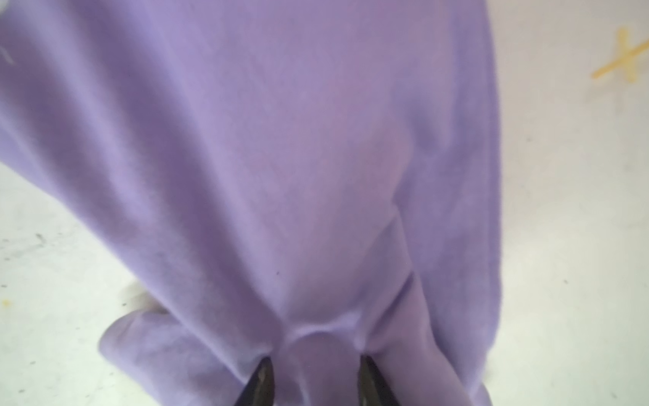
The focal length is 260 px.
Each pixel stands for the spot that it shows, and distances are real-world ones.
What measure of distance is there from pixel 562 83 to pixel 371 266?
0.100 m

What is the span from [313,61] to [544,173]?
0.338 feet

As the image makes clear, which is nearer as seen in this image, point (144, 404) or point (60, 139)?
point (60, 139)

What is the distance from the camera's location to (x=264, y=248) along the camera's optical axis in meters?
0.104

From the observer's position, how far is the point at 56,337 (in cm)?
13.5

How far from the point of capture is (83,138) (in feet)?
0.306

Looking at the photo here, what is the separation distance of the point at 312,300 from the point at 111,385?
139 millimetres

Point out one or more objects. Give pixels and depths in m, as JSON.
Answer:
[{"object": "cloth", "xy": [274, 141], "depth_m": 0.099}]

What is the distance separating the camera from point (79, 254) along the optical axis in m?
0.128

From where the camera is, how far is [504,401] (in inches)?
4.93

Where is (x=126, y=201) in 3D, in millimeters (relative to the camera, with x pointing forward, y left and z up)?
(96, 76, 0)

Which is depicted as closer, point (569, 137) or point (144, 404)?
point (569, 137)

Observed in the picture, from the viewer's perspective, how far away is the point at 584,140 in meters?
0.109

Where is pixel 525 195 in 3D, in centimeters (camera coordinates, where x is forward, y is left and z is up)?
(11.3, -8.5, 0.2)

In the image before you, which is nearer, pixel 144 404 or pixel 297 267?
pixel 297 267

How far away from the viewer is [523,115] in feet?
0.359

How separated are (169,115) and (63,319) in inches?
5.21

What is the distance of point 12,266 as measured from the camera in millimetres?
131
